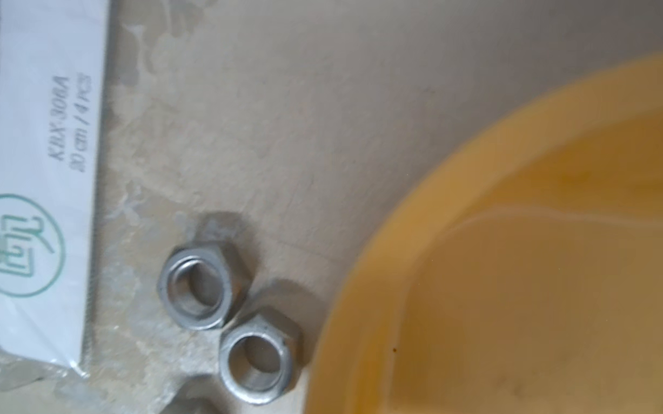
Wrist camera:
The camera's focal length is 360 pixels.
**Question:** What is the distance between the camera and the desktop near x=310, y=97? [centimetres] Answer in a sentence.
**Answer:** Relative to the camera, the desktop near x=310, y=97 sits at a depth of 11.3 centimetres.

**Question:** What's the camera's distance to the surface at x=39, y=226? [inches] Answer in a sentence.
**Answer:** The camera is separated from the surface at x=39, y=226 by 4.6 inches.

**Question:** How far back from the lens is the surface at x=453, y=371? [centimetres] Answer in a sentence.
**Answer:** Measured from the camera, the surface at x=453, y=371 is 10.9 centimetres away.

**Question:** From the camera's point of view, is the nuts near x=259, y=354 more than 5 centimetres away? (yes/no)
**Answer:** yes

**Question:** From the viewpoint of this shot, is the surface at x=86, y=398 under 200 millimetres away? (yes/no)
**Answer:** yes

